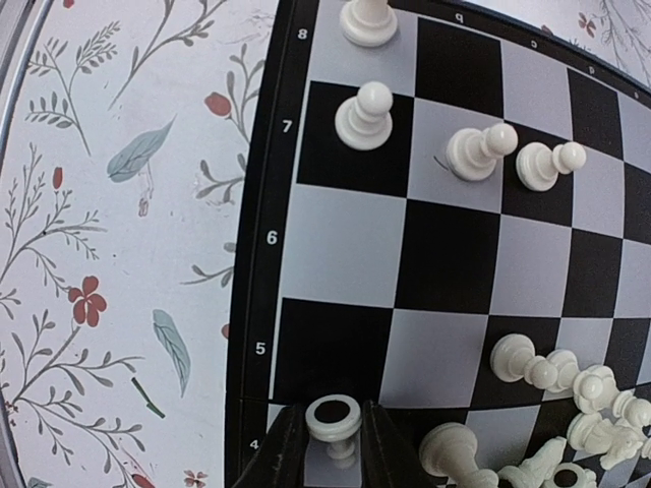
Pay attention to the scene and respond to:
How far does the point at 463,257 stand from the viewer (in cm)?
9.7

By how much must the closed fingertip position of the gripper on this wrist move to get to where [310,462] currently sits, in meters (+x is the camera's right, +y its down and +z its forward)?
(-0.007, 0.018, 0.002)

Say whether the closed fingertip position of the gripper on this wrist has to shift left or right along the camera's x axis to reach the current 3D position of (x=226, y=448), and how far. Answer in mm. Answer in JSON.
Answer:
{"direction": "left", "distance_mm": 34}

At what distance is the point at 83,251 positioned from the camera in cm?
10.5

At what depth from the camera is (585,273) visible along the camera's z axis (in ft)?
0.33

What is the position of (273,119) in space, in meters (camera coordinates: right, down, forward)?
(-0.015, -0.035, 0.093)

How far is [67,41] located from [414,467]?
0.19 meters

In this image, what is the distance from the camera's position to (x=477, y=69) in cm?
9.8

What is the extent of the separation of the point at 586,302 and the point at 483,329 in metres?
0.05

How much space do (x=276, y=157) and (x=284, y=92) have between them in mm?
20

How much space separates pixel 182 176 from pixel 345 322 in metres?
0.07

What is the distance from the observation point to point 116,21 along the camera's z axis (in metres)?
0.10

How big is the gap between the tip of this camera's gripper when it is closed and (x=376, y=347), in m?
0.03

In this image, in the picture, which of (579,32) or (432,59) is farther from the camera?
(579,32)

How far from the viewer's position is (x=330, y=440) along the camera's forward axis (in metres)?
0.08

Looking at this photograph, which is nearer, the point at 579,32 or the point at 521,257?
the point at 521,257

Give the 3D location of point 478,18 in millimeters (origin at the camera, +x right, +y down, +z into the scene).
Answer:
(54, -79, 98)

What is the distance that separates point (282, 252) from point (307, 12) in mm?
76

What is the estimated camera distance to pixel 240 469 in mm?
93

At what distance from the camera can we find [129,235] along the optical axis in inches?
4.19

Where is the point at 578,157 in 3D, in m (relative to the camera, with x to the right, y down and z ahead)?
(0.069, -0.023, 0.076)

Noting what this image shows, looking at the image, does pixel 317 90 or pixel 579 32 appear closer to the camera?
pixel 317 90

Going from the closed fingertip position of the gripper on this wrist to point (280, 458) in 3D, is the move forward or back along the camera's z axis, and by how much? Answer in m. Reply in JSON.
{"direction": "back", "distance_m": 0.028}

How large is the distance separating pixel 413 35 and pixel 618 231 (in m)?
0.11

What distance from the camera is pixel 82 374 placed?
0.345ft
